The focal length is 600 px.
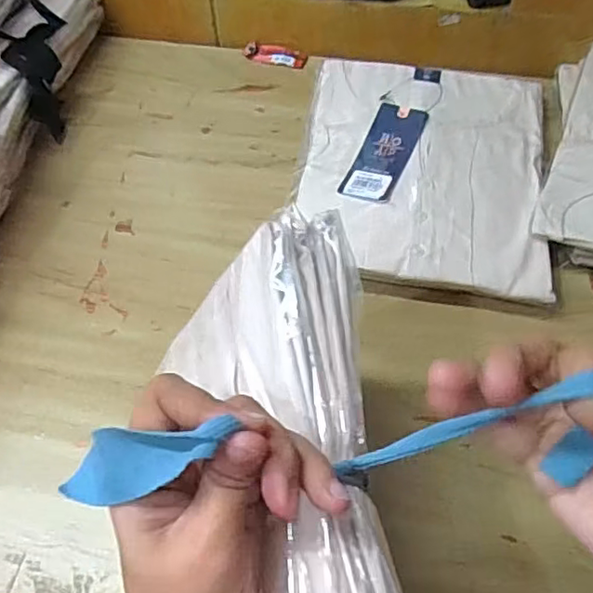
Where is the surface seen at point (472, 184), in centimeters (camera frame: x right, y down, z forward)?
(14.9, -9.5, 50.9)

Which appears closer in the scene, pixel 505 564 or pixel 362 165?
pixel 505 564

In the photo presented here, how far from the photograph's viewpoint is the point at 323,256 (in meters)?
0.289

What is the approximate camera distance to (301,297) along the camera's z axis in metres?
0.271

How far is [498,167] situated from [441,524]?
30.3 cm

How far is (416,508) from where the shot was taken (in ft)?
1.298

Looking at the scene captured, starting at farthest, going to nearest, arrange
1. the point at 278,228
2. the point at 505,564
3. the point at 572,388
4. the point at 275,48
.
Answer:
the point at 275,48, the point at 505,564, the point at 278,228, the point at 572,388

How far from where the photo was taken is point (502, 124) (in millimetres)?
555

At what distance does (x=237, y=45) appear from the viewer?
672mm

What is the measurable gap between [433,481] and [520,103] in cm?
37.0

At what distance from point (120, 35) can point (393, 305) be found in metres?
0.452

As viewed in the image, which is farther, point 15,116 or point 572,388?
point 15,116

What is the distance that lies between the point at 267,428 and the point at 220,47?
57.4cm

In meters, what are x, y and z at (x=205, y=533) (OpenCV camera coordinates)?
(-0.029, 0.077, 0.195)

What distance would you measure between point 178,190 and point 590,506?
0.447 meters

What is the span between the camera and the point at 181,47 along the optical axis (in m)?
0.670

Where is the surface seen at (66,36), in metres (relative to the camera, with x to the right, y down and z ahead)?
(-0.230, -0.260, 0.601)

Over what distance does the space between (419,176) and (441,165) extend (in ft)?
0.080

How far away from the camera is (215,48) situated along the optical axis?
67.1cm

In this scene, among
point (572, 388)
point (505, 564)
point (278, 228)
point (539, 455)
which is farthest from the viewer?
point (505, 564)

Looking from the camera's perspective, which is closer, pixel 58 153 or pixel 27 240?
pixel 27 240

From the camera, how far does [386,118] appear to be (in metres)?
0.554

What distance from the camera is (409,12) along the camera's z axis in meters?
0.609
